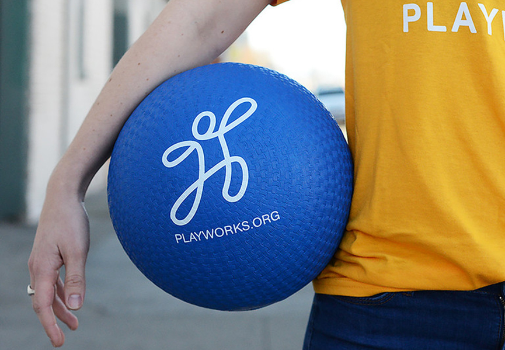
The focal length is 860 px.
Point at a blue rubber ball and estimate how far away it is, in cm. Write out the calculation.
Location: (230, 186)
Endpoints: (218, 308), (242, 65)
Apparent size = sqrt((242 - 218)**2 + (308 - 65)**2) = 244 px
Physical size ~ 25.0 cm
Distance from the camera = focal length * physical size / apparent size = 860 * 25.0 / 244 = 88.1 cm
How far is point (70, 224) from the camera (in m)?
0.88
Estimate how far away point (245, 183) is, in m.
0.86
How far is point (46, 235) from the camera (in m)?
0.87
